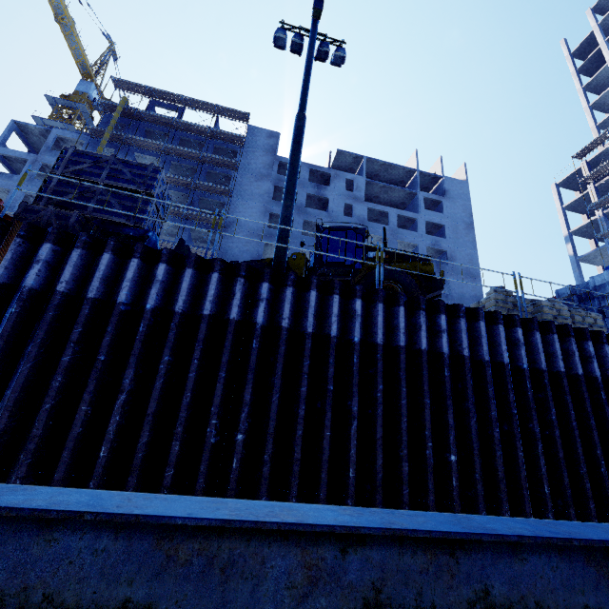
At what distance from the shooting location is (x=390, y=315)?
6695 millimetres

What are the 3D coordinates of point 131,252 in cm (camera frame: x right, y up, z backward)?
(-334, 100, -589)

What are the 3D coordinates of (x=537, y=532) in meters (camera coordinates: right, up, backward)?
(1.08, -1.06, -1.41)

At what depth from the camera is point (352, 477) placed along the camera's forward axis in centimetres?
527

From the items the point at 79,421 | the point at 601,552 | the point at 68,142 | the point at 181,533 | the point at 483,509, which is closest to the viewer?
the point at 181,533

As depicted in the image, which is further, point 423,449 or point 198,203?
point 198,203

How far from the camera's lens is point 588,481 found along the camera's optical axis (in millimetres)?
6172

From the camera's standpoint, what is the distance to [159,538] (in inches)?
46.6

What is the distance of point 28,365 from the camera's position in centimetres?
483

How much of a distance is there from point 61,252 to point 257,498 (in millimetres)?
5611

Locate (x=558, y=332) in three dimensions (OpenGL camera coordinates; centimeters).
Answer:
(628, -70, -754)

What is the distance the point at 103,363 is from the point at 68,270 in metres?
1.85

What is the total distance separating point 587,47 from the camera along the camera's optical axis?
47.1m

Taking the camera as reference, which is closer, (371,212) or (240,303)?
(240,303)

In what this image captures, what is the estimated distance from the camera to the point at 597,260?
123ft

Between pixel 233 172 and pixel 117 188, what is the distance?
3171 cm

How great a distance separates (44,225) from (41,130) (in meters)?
39.7

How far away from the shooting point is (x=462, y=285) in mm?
37625

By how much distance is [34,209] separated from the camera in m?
6.58

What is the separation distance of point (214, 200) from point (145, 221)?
29.7 m

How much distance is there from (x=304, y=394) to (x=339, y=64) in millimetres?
12926

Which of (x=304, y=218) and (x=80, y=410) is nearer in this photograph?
(x=80, y=410)

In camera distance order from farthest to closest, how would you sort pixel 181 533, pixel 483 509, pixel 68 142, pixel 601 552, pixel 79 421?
pixel 68 142 → pixel 483 509 → pixel 79 421 → pixel 601 552 → pixel 181 533
